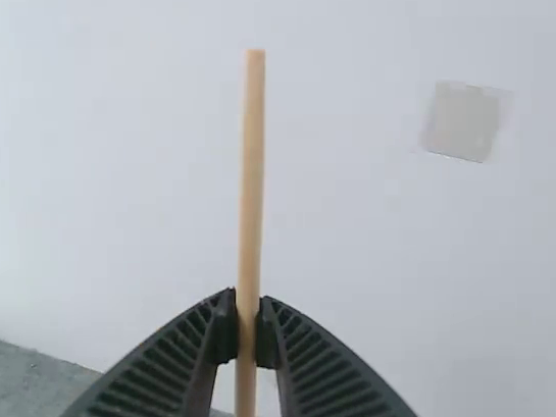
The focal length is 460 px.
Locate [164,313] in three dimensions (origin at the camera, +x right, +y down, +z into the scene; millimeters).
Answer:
(-133, 124, 542)

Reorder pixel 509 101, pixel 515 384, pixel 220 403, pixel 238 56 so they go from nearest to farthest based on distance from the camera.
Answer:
pixel 509 101 → pixel 238 56 → pixel 515 384 → pixel 220 403

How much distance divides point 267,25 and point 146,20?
0.12 m

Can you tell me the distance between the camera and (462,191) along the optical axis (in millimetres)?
396

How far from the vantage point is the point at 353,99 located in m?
0.39

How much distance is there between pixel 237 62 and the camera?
409 millimetres

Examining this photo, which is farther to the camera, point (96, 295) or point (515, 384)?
point (96, 295)

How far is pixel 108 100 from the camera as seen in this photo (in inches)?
18.09

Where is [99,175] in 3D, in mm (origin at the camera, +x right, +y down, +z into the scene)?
(-192, -35, 497)

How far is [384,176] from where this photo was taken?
1.345 feet

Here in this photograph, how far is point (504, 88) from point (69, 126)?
1.353 ft

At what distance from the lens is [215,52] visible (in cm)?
41.1

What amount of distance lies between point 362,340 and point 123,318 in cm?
28.8

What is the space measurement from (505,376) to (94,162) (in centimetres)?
47.5

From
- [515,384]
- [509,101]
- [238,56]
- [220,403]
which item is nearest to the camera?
[509,101]

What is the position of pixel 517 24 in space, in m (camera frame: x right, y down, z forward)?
(0.177, -0.135, 0.340)

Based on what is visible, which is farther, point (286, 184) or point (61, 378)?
point (61, 378)

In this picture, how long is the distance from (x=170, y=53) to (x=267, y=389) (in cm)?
37.3

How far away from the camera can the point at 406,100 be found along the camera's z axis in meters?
0.38

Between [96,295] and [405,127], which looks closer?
[405,127]

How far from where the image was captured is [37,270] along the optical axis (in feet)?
1.88

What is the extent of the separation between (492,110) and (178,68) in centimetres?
27.4

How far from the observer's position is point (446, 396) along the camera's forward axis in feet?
1.57
